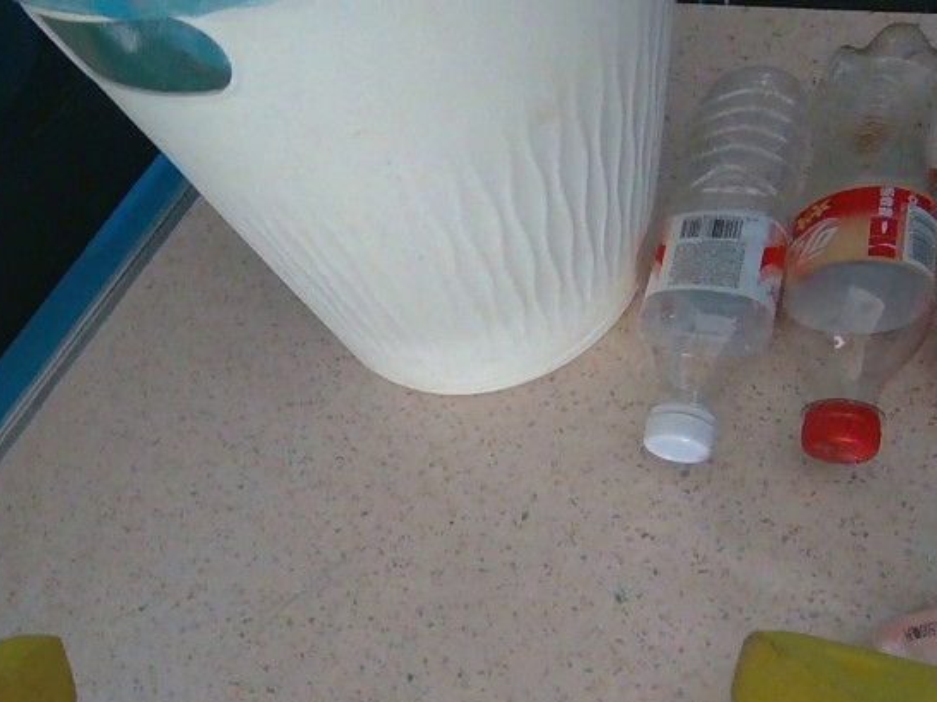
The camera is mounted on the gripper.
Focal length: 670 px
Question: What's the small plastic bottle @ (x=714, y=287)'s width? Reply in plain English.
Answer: It measures about 0.059 m.

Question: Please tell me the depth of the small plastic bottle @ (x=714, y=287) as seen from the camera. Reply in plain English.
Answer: Somewhere near 0.321 m.

